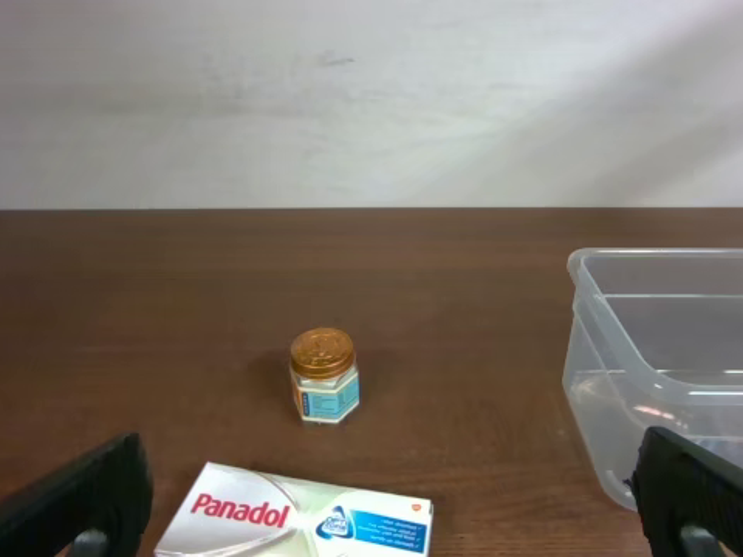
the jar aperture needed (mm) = 41
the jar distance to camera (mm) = 310
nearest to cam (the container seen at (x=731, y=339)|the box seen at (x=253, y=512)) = box
